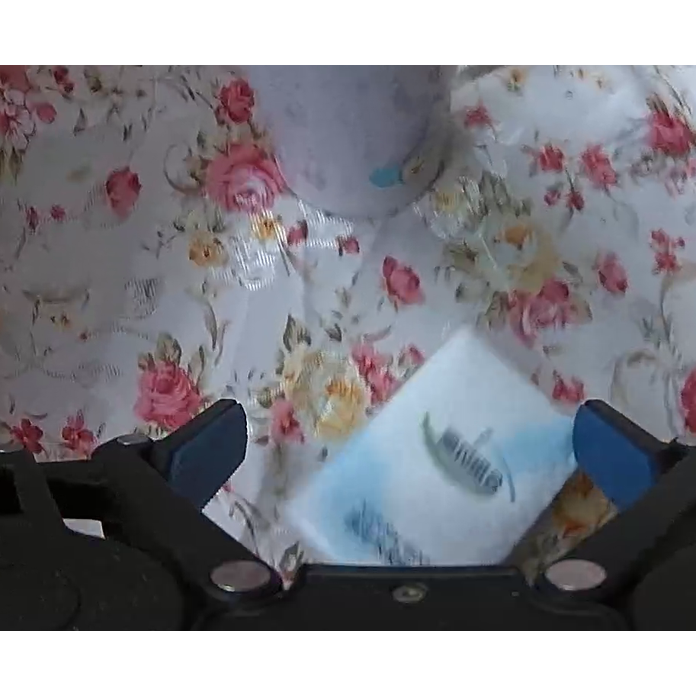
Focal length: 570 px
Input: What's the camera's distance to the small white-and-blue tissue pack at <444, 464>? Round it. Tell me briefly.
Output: Close to 5 inches.
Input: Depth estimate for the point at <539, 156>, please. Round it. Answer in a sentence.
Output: I'd estimate 7 inches.
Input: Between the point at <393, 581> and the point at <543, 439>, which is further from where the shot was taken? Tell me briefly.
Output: The point at <543, 439>, I'd say.
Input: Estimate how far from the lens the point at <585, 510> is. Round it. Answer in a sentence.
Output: Its depth is about 6 inches.
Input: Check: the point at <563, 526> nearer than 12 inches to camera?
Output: Yes
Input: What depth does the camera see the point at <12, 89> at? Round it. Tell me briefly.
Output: Roughly 5 inches from the viewpoint.
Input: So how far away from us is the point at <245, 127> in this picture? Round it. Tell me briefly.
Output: 7 inches, roughly.
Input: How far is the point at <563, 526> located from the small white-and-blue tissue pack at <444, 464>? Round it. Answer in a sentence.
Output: The distance is about 2 inches.
